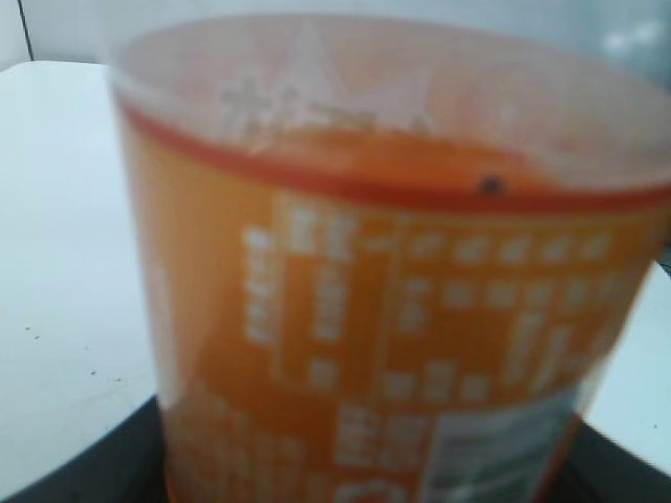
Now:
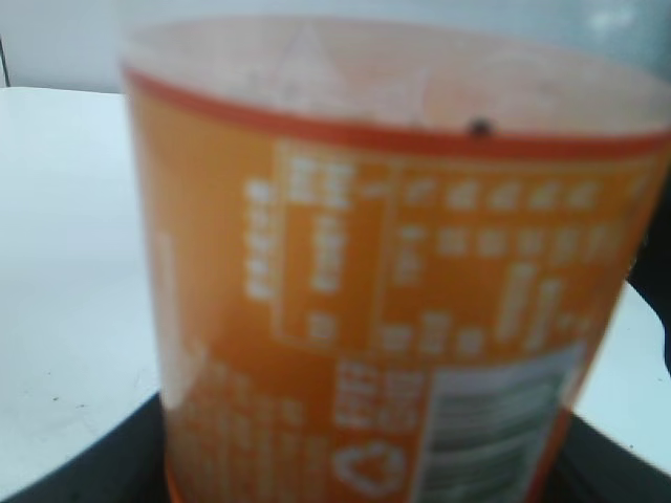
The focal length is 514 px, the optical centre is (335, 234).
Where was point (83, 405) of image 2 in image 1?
[113, 390]
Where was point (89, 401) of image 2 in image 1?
[119, 387]
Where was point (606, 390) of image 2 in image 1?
[622, 377]
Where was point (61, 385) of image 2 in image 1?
[91, 371]
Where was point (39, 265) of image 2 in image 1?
[66, 253]
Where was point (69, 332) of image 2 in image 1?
[97, 319]
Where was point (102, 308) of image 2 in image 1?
[127, 295]
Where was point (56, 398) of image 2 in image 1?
[87, 384]
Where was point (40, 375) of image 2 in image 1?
[71, 362]
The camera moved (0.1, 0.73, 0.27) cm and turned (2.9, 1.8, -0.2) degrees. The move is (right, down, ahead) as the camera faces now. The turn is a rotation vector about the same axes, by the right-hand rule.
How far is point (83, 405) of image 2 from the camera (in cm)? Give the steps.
In image 1: (113, 390)
Lens distortion: small
Without the rotation = (113, 390) rotated by (-2.9, -1.8, 0.2) degrees = (89, 421)
Shift in y = 421 − 405 = 16 px
Pixels from centre = 421 − 234 = 187 px
Depth = (focal length × move down − pixels from centre × move ahead) ÷ shift = (514 × 0.73 − 187 × 0.27) ÷ 16 = (375.22 − 50.49) ÷ 16 = 324.73 ÷ 16 = 20.3 cm
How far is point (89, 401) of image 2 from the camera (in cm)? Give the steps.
In image 1: (119, 387)
Lens distortion: small
Without the rotation = (119, 387) rotated by (-2.9, -1.8, 0.2) degrees = (95, 417)
Shift in y = 417 − 401 = 16 px
Pixels from centre = 417 − 234 = 183 px
Depth = (focal length × move down − pixels from centre × move ahead) ÷ shift = (514 × 0.73 − 183 × 0.27) ÷ 16 = (375.22 − 49.41) ÷ 16 = 325.81 ÷ 16 = 20.4 cm
